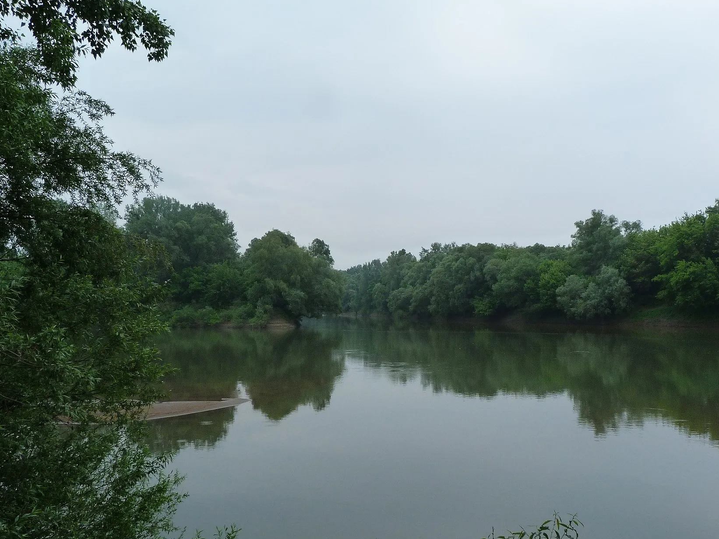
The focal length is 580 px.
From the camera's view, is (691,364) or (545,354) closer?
(691,364)

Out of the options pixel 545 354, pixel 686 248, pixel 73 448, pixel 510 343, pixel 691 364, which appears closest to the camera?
pixel 73 448

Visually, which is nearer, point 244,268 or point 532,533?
point 532,533

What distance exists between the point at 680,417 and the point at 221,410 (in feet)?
44.3

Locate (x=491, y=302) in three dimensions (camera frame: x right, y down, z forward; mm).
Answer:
(16076, 4095, 69651)

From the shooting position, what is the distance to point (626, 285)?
5309 cm

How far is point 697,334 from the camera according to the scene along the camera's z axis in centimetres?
4441

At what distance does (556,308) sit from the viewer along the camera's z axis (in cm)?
6254

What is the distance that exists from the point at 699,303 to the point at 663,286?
204 inches

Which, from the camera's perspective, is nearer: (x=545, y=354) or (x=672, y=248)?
(x=545, y=354)

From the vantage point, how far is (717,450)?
41.0ft

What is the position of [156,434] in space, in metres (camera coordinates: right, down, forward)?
(-5.08, 4.13, 14.41)

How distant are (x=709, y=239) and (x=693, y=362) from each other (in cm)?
2759

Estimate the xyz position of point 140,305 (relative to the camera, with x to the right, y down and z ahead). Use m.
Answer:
(-3.00, 0.50, 7.98)

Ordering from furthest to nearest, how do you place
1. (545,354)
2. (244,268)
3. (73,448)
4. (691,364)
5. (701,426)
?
(244,268)
(545,354)
(691,364)
(701,426)
(73,448)

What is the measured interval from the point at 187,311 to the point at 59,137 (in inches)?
2359

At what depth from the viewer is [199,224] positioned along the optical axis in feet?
240

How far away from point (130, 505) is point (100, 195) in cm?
500

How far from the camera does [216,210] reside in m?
80.4

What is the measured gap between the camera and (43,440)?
5.62m

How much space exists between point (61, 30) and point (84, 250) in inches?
121

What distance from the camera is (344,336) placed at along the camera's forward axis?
5524 centimetres

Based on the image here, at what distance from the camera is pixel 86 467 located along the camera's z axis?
6.05 m
